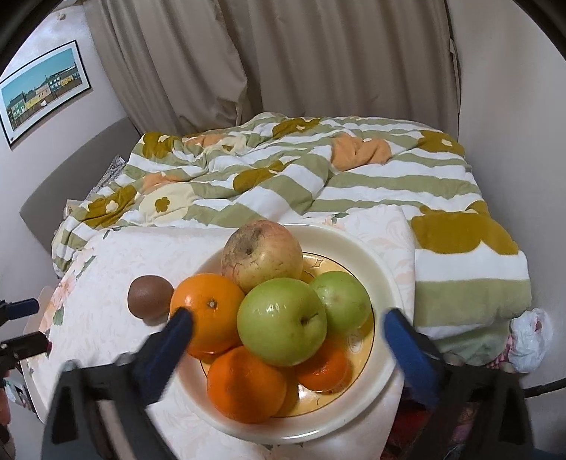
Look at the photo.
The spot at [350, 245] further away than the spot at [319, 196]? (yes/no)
no
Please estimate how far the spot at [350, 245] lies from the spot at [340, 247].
0.5 in
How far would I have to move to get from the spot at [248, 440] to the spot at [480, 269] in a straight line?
14.9 in
